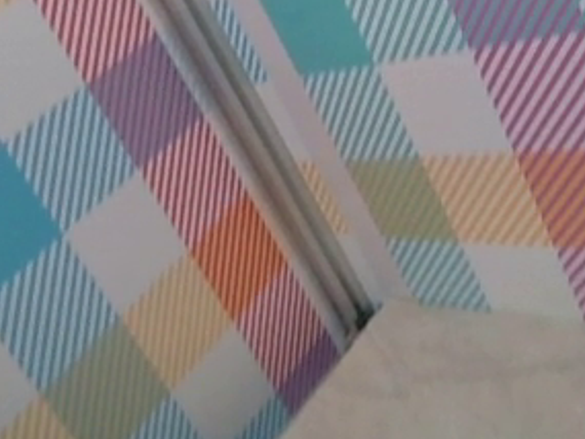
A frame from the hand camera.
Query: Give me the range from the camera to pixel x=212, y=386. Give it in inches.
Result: About 29.5in.
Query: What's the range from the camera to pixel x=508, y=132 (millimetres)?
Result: About 588mm.
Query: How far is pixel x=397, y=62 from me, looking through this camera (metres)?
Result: About 0.609m.
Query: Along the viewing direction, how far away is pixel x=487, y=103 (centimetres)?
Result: About 58.1cm.
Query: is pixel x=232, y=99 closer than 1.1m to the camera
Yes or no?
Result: Yes.
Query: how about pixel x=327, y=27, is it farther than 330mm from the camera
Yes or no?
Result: Yes.
